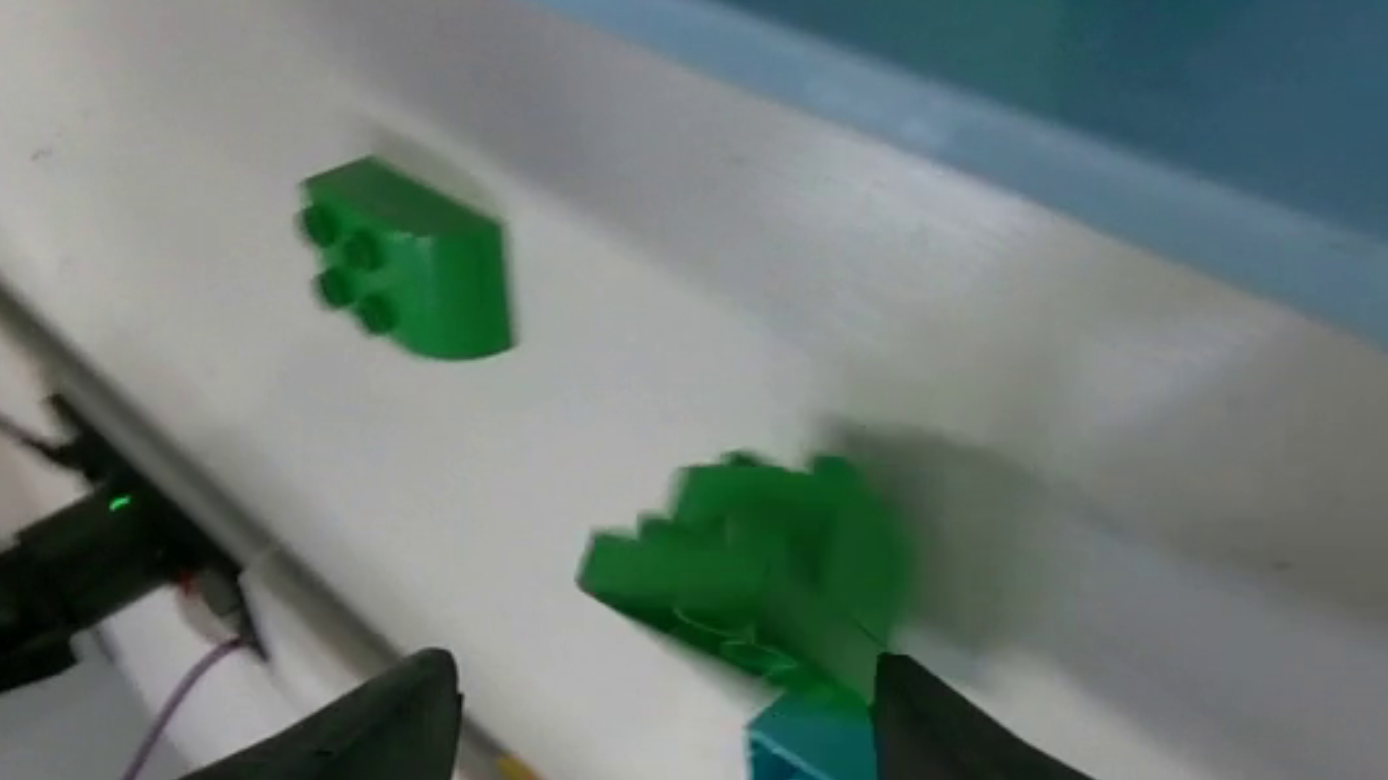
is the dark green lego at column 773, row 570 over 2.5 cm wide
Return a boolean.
true
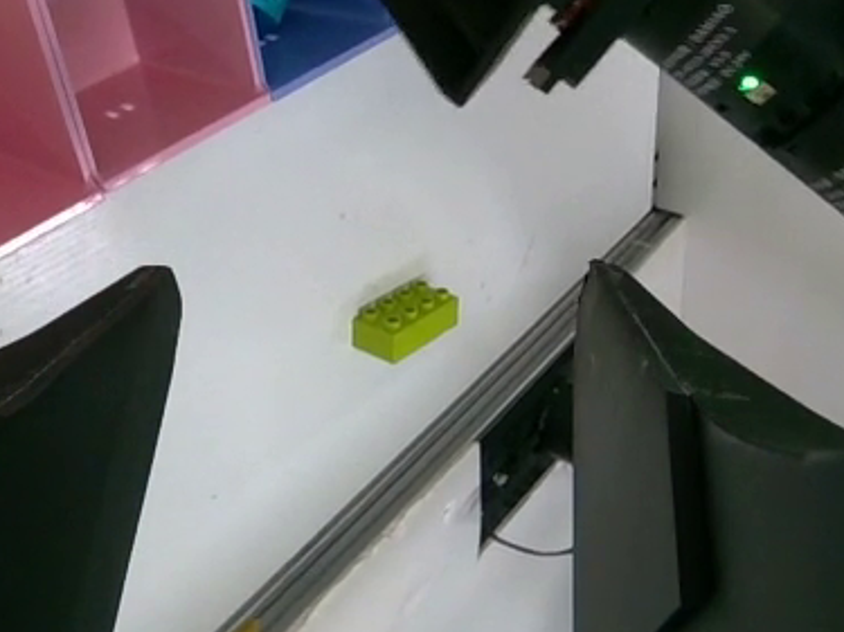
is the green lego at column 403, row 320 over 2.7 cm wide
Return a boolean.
true
